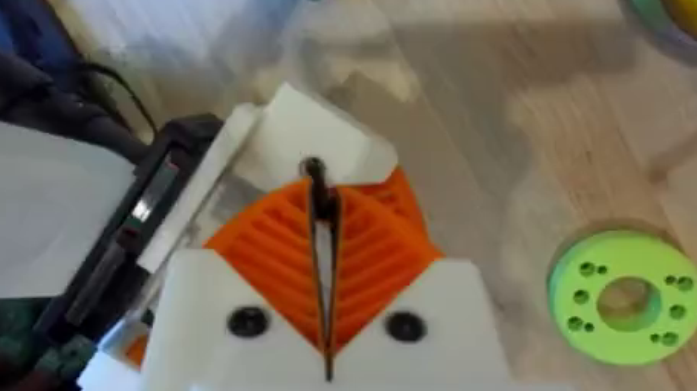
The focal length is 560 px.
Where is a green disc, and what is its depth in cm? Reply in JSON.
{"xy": [619, 257], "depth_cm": 34.9}
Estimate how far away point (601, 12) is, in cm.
33.6
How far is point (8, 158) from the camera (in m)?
0.165
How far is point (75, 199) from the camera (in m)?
0.190
